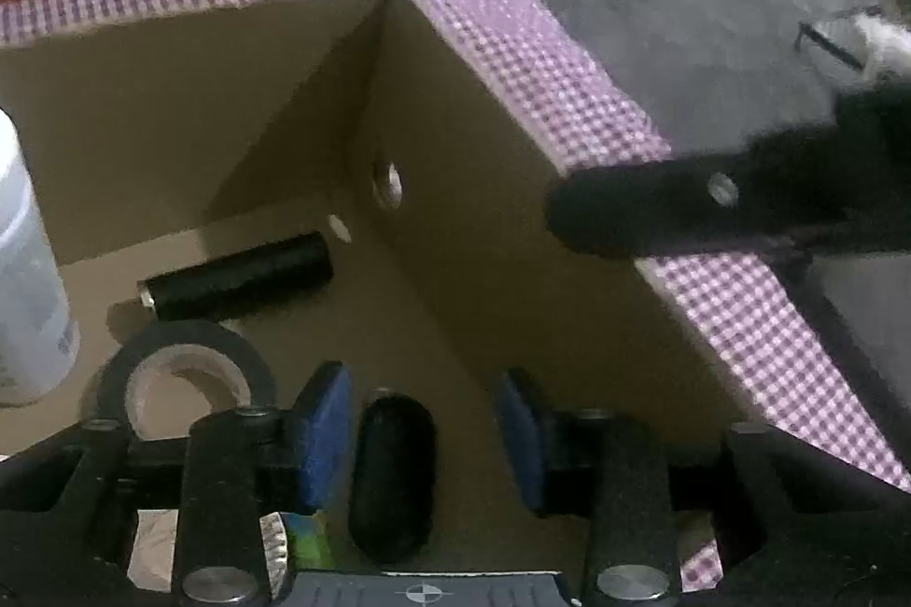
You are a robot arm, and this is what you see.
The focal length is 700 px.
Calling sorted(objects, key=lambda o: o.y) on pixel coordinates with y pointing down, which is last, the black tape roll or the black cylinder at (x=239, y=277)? the black tape roll
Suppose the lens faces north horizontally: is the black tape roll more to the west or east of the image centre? west
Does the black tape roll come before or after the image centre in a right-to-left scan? after
